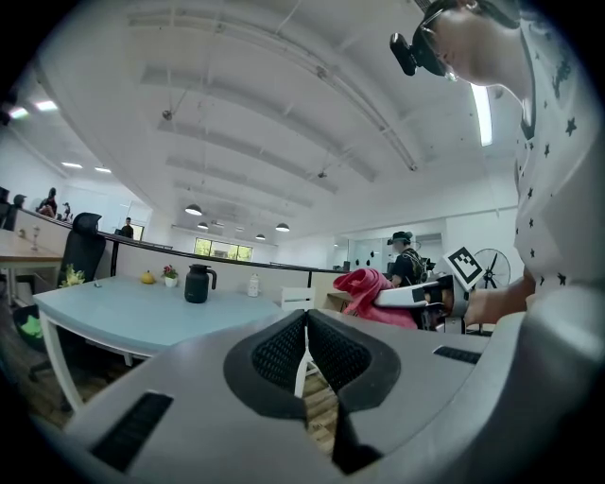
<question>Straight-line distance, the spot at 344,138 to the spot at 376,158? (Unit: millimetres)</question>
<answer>945 millimetres.</answer>
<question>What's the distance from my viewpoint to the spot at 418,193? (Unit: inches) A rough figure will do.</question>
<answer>109 inches.</answer>
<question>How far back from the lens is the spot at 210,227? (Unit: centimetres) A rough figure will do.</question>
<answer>575 centimetres.</answer>
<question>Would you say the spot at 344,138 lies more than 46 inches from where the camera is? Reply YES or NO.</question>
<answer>YES.</answer>
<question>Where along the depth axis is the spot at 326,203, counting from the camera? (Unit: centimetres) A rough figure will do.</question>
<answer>536 centimetres.</answer>
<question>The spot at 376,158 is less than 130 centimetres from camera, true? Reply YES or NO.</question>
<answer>NO.</answer>
